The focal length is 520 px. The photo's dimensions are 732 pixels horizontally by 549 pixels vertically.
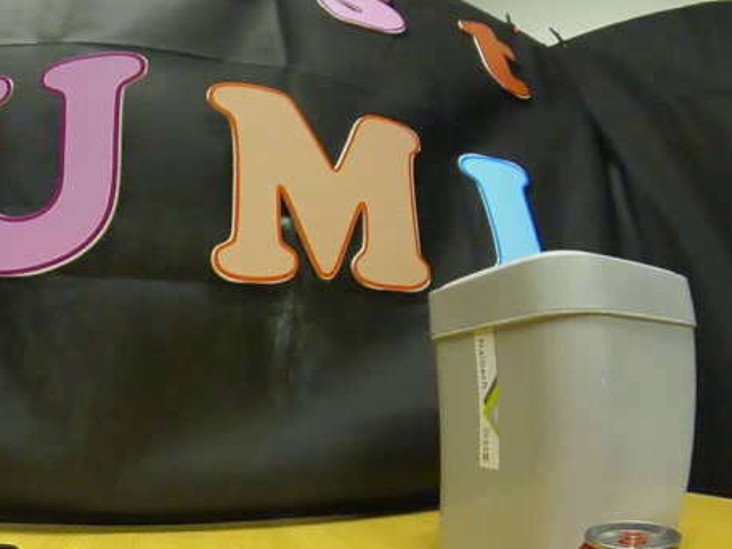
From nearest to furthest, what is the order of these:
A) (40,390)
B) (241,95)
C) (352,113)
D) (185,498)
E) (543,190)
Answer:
(40,390), (185,498), (241,95), (352,113), (543,190)

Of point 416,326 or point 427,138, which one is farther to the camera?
point 427,138

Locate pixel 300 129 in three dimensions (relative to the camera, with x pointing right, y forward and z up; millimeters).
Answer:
(-70, 680, 225)

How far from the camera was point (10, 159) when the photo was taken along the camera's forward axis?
0.478 m

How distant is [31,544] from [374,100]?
0.833 m

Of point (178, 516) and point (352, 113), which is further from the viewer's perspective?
point (352, 113)

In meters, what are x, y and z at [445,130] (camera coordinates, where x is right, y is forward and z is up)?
(0.147, 0.815, 0.267)

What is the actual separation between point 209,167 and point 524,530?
53.6 cm

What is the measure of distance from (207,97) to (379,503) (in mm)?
642

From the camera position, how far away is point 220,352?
0.558 meters

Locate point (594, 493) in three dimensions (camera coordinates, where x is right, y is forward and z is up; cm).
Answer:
(18.1, 31.8, -15.2)

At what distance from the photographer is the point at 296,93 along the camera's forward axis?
0.703 meters

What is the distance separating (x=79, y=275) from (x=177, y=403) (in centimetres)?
19.9

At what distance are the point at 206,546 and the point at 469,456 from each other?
29.8 cm

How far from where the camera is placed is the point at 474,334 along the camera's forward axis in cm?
42.0

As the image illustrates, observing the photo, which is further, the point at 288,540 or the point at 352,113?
the point at 352,113

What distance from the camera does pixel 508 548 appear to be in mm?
343

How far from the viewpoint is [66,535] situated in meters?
0.431

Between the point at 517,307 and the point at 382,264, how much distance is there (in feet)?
1.093

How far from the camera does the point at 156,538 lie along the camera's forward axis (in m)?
0.460

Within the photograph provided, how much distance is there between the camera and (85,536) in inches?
17.04

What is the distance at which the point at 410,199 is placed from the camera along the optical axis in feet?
2.437

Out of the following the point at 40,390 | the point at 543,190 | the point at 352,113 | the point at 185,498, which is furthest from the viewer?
the point at 543,190
